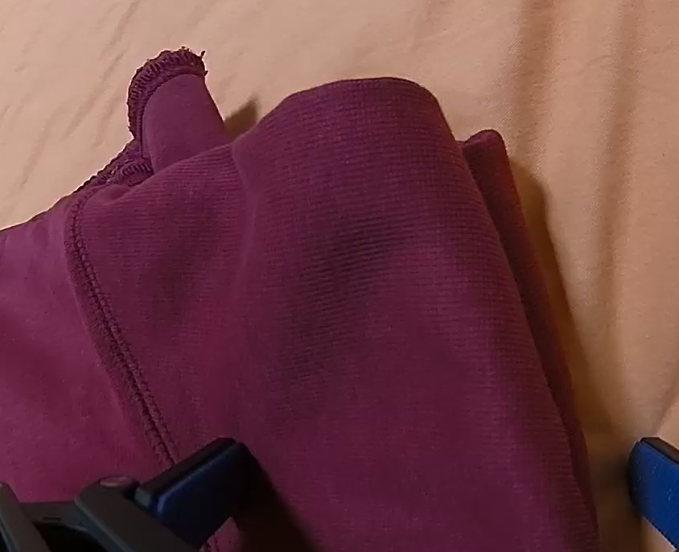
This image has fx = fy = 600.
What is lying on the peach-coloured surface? A folded purple garment
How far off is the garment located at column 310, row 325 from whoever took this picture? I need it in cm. 12.0 centimeters
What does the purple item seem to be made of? Fabric
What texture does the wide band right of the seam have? Ribbed
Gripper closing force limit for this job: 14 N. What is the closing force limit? The closing force limit is 14 N.
